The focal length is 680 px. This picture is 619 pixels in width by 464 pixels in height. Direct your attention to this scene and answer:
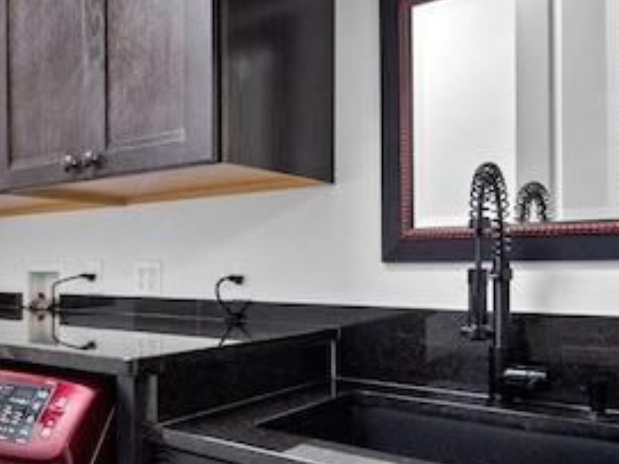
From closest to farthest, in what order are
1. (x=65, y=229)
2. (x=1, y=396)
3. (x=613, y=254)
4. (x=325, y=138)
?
1. (x=1, y=396)
2. (x=613, y=254)
3. (x=325, y=138)
4. (x=65, y=229)

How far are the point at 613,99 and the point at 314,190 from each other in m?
0.67

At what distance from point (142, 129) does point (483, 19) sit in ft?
2.47

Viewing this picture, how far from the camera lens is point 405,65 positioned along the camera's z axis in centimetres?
161

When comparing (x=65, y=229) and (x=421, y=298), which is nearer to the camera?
(x=421, y=298)

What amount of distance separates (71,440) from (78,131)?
2.65ft

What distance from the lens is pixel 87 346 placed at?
1272 millimetres

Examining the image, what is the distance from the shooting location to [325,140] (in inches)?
66.1

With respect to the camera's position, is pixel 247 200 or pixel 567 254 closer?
pixel 567 254

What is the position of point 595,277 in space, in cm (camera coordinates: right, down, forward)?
(53, 9, 139)

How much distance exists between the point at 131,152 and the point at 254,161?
28 centimetres

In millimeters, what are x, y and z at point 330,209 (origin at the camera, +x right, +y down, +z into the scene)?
(39, -52, 1707)

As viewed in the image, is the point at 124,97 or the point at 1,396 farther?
the point at 124,97

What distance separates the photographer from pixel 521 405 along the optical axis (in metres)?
1.37

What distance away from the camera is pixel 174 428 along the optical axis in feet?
3.60

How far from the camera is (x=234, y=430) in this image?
110cm

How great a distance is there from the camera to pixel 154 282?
2.00 m

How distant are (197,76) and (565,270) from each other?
82 cm

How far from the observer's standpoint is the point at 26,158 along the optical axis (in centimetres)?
171

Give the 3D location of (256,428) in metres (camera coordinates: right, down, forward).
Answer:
(-0.09, 0.33, 1.14)

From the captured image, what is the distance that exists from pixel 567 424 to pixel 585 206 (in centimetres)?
42

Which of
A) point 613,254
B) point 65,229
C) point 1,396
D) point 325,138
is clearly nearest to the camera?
point 1,396

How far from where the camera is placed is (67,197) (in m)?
2.00
